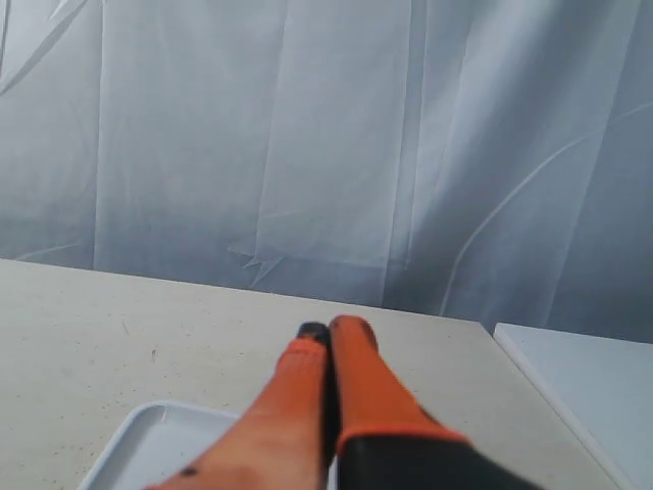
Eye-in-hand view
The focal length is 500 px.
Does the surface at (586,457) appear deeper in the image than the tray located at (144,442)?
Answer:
Yes.
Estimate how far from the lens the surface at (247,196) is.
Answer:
About 77.3 centimeters.
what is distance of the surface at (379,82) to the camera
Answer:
Close to 72.9 centimeters.
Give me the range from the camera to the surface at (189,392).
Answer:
Looks like 47.4 centimeters.
